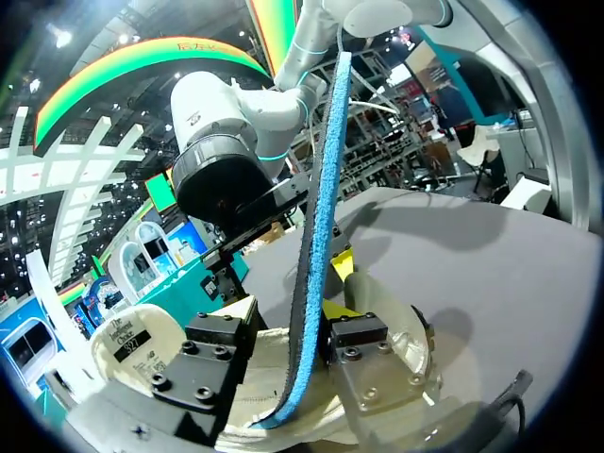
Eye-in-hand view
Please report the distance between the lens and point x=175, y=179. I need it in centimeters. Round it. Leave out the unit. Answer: 12
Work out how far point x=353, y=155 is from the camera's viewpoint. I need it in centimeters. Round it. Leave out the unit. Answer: 220
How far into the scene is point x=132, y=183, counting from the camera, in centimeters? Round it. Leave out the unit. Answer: 463
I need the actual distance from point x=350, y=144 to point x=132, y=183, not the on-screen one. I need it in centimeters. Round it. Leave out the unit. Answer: 627
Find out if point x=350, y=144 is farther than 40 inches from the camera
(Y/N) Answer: Y
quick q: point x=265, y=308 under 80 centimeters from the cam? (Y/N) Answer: Y
